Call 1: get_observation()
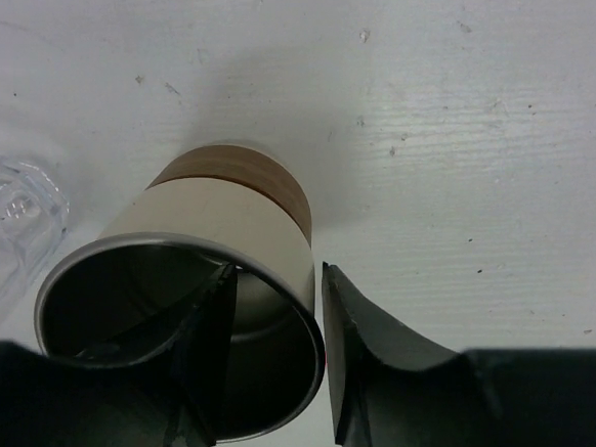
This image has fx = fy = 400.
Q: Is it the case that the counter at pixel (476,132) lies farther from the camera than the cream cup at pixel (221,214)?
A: Yes
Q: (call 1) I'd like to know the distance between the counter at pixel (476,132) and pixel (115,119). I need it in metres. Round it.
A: 0.14 m
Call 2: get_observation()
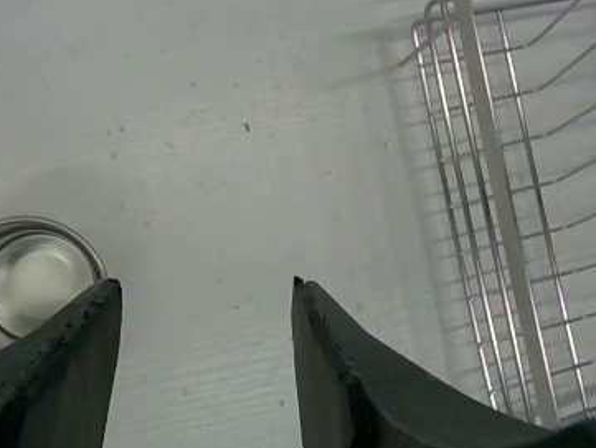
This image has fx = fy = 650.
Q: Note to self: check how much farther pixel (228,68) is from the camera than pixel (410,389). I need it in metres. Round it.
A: 0.31 m
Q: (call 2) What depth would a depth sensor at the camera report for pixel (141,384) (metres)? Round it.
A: 0.38 m
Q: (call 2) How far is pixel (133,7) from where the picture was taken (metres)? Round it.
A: 0.38 m
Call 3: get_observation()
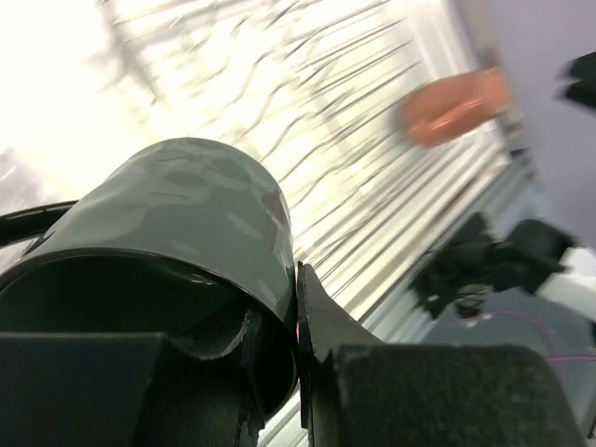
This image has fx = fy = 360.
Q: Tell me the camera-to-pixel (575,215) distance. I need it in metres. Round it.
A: 0.69 m
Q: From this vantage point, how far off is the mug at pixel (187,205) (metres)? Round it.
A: 0.11 m
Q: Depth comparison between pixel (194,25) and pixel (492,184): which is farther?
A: Pixel (492,184)
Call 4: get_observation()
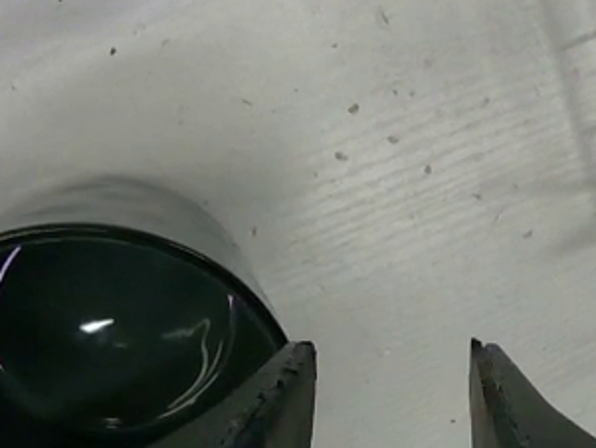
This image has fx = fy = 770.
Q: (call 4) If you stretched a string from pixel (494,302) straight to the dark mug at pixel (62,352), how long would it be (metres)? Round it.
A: 0.14 m
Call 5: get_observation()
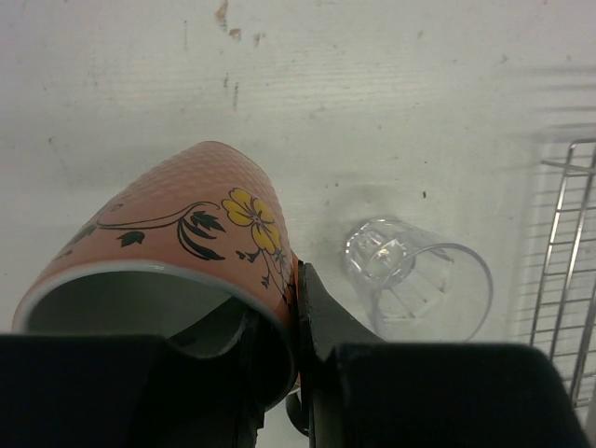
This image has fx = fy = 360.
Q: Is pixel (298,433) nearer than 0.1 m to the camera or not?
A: No
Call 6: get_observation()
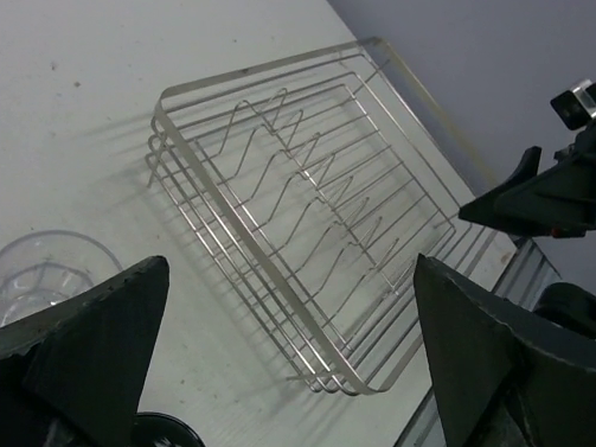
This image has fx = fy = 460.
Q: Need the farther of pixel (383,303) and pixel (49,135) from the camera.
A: Pixel (383,303)
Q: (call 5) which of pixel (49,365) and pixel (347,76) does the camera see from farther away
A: Pixel (347,76)
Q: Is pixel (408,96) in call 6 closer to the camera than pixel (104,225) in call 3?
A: No
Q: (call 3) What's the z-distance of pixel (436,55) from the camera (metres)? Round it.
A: 0.57 m
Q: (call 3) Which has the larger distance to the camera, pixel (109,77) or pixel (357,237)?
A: Pixel (357,237)
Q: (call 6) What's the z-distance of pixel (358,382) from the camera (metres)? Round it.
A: 0.37 m
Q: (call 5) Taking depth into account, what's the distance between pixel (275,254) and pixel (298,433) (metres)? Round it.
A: 0.31 m
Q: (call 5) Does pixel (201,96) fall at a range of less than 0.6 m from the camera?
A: Yes
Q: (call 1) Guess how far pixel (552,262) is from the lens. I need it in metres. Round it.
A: 0.18 m
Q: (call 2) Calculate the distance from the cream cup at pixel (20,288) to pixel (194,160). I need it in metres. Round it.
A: 0.13 m
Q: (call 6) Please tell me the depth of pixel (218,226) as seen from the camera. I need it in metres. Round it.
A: 0.49 m
